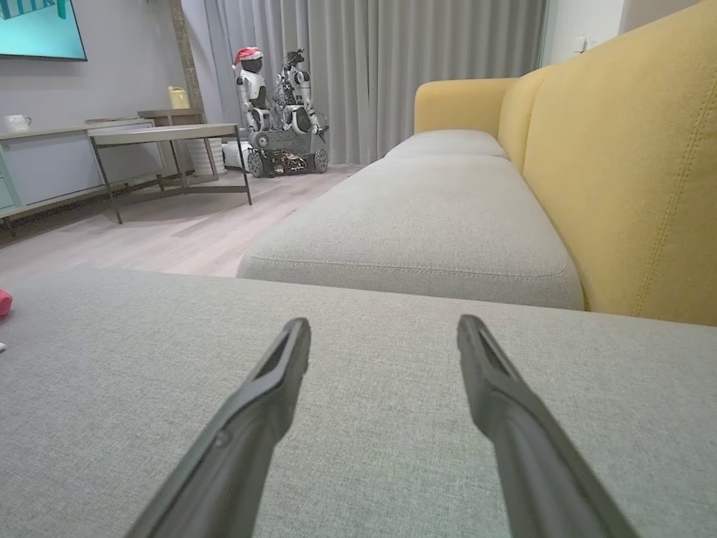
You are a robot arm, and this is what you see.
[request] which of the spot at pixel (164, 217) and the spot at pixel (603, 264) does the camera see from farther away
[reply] the spot at pixel (164, 217)
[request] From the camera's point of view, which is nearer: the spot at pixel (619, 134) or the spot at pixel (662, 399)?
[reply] the spot at pixel (662, 399)
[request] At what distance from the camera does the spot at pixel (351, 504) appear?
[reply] 16cm
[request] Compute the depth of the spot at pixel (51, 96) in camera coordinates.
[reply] 231cm
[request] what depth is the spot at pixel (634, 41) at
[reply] 54cm
